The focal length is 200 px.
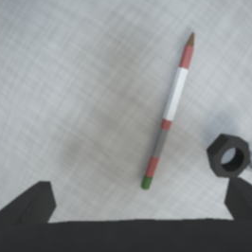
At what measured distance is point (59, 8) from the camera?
0.130m

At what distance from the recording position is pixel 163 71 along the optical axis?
13.9 cm

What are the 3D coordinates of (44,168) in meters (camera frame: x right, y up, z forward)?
(-0.073, -0.038, 0.164)

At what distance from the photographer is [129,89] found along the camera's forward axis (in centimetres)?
14.3

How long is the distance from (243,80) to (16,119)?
0.194 meters

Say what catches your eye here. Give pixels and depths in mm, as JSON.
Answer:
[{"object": "pencil", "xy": [169, 112], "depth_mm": 139}, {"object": "nut", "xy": [236, 160], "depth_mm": 145}]

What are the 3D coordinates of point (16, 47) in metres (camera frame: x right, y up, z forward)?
(-0.093, 0.065, 0.139)

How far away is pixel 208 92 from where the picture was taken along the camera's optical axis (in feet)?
0.460

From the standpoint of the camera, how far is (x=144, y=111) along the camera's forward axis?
5.78 inches

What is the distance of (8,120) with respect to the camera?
0.155 m

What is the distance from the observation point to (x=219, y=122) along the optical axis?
146 millimetres

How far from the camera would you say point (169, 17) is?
5.04 inches
